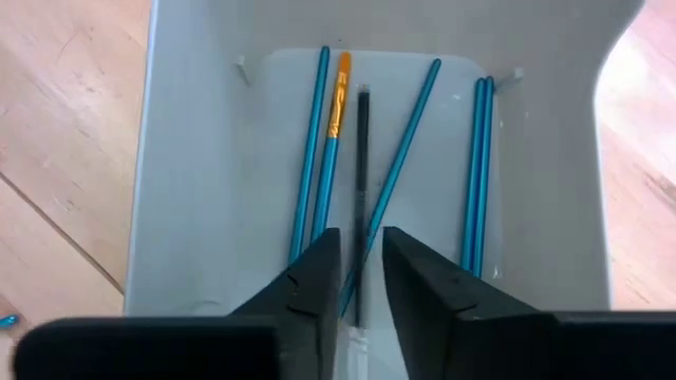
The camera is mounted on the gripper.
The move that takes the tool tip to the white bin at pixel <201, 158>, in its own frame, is 5.6 cm to the left, 2.5 cm up and 1.7 cm forward.
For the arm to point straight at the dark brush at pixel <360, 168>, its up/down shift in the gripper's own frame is 0.7 cm up.
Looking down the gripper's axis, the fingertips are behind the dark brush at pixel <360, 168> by 6.3 cm.
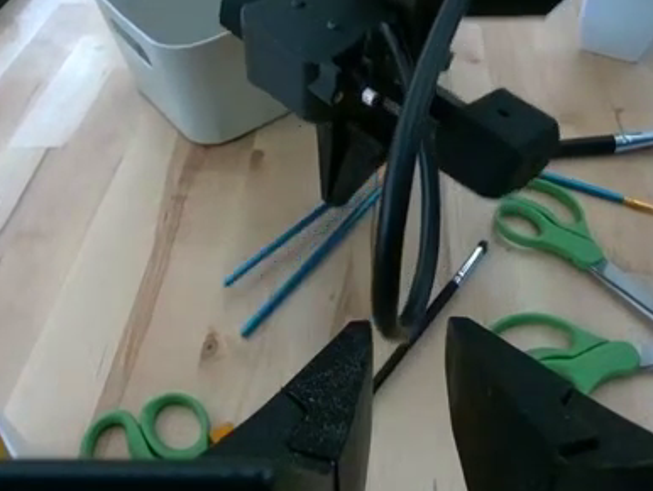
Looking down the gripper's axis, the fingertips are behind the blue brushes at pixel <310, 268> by 19.4 cm.
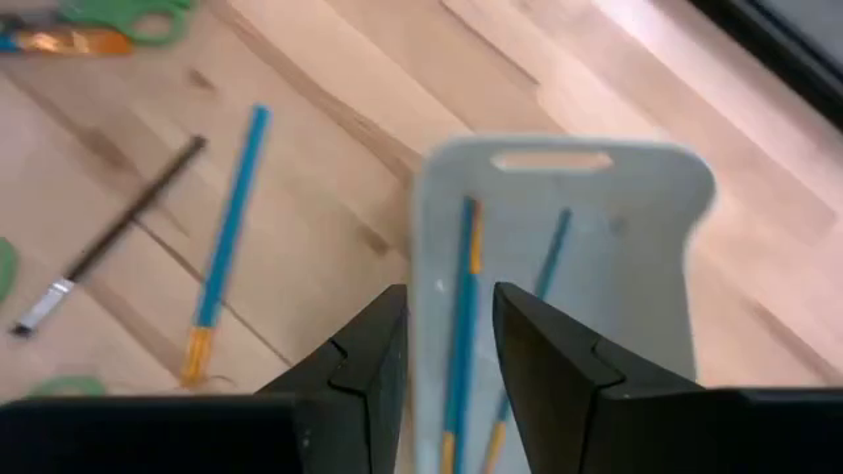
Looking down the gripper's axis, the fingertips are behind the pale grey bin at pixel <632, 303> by 12.4 cm.
